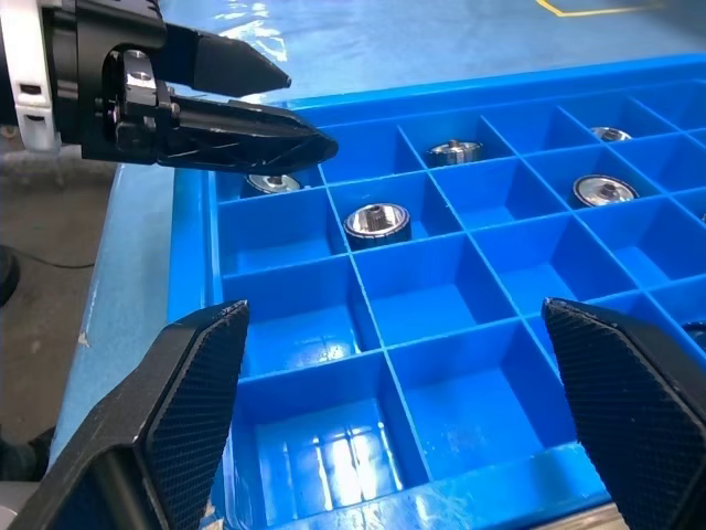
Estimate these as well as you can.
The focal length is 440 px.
pixel (633, 197) or pixel (489, 476) nearer to camera -> pixel (489, 476)
Pixel (332, 233) — depth? (Unit: metres) Leave out the unit. -> 0.230
How far from the camera would you say pixel (393, 305) is? (Unit: metres) Leave out the unit. -> 0.219
Pixel (406, 244) or pixel (611, 248), farther from camera? -> pixel (611, 248)
From the camera, how far is pixel (94, 88)? (Unit: metres) Leave out the unit. -> 0.142
Distance between pixel (393, 305) and pixel (611, 248) please
(Unit: metres) Leave out the unit. -> 0.128
